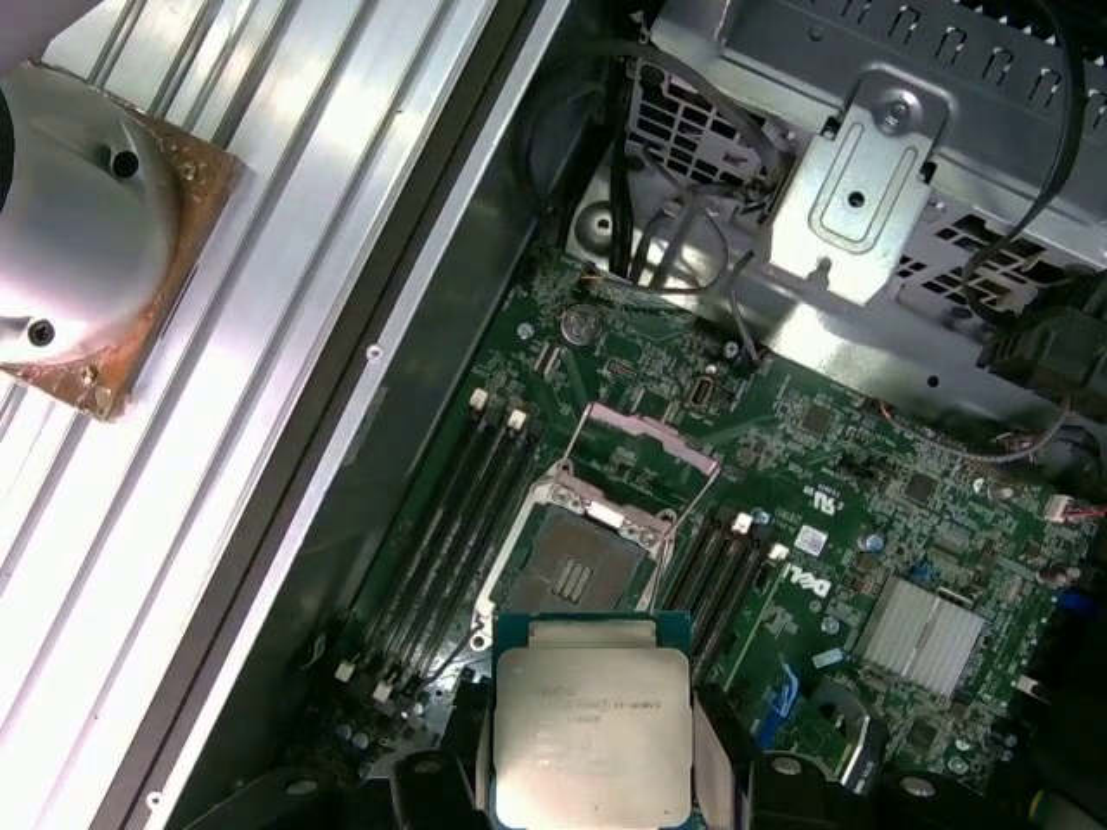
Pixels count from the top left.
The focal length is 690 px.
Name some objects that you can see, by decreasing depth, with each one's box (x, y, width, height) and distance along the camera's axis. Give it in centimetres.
green motherboard: [329, 249, 762, 539]; 33.4 cm
metal CPU socket: [507, 507, 138, 105]; 33.0 cm
silver heatsink: [856, 578, 128, 119]; 31.3 cm

